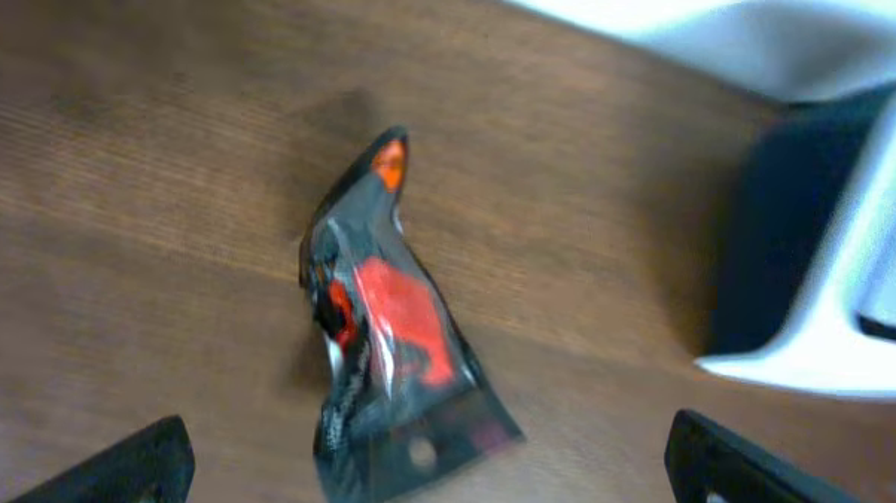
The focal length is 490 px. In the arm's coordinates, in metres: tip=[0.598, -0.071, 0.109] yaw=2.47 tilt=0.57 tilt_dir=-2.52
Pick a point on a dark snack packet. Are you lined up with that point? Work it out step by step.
Dark snack packet: pixel (413, 418)
Spot straight below the gripper: (391, 381)
Error right in the picture ≈ 0.009 m
Error up in the picture ≈ -0.016 m
Picture right, in the arm's axes = (cos(yaw), sin(yaw)) = (cos(2.47), sin(2.47)) = (-0.783, 0.622)
Picture up, in the arm's axes = (-sin(yaw), cos(yaw)) = (-0.622, -0.783)
Move = error right × picture right + error up × picture up = 0.009 × (-0.783, 0.622) + (-0.016) × (-0.622, -0.783) = (0.003, 0.018) m
Target = tip + move = (0.598, -0.071) + (0.003, 0.018) = (0.601, -0.053) m
Length of the move = √(0.003² + 0.018²) = 0.018 m
Lined up (within 0.02 m)? 0.018 < 0.02, so yes
